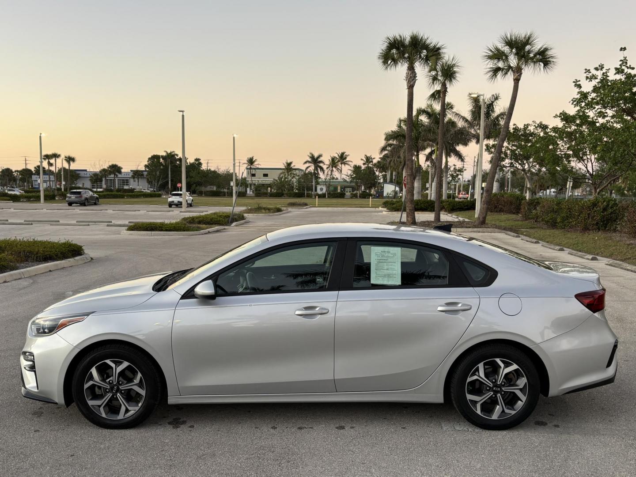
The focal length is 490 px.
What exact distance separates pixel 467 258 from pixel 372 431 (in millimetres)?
1515

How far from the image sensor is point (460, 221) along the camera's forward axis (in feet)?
90.7

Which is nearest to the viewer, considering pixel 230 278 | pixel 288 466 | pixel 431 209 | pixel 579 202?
pixel 288 466

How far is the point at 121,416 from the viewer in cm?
375

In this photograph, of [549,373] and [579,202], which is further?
[579,202]

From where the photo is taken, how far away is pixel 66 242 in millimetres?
13039

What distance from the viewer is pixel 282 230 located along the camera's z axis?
4547 millimetres

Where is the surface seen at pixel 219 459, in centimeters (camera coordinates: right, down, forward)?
(-66, 149, 334)

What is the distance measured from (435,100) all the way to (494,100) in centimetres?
1712

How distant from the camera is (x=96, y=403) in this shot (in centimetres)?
372

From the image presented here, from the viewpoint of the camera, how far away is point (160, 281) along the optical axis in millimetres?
4445

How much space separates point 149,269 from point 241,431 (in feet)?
27.9

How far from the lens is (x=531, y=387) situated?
3682 millimetres

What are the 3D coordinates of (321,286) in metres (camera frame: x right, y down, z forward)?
(0.03, 0.37, 3.77)

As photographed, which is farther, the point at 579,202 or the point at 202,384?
the point at 579,202

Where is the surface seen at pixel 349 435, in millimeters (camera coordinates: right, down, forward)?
(236, 1471, 3697)

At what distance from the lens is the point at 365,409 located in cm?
417

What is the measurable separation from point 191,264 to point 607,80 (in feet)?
56.7

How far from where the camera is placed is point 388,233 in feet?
13.0

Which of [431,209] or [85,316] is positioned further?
[431,209]

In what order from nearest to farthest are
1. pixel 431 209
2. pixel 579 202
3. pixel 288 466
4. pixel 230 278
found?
pixel 288 466, pixel 230 278, pixel 579 202, pixel 431 209

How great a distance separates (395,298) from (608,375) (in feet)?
5.75

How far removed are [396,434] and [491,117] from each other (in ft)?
152
